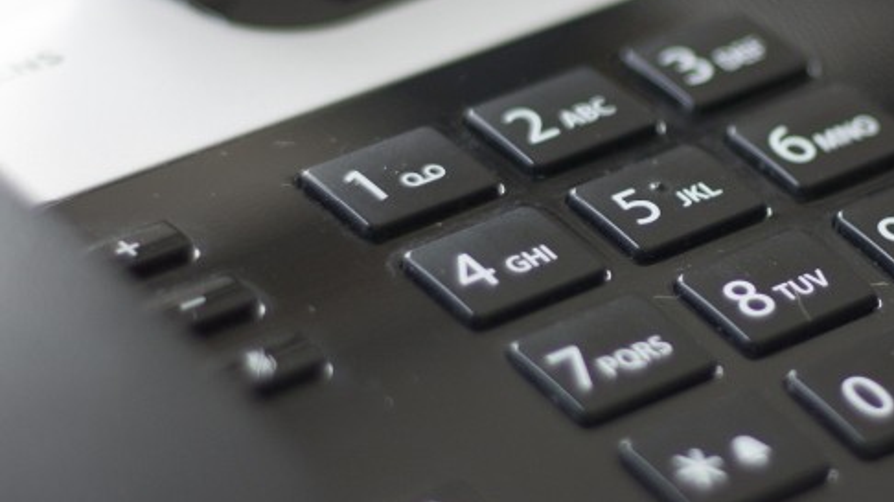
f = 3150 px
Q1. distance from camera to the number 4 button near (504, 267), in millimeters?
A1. 254 mm

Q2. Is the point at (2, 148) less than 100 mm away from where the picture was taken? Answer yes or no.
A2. no

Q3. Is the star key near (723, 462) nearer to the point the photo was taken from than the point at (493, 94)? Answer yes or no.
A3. yes

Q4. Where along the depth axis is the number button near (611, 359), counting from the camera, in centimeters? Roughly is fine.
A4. 25 cm

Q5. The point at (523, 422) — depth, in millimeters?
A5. 244 mm

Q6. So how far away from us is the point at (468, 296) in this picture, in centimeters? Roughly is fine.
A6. 25 cm

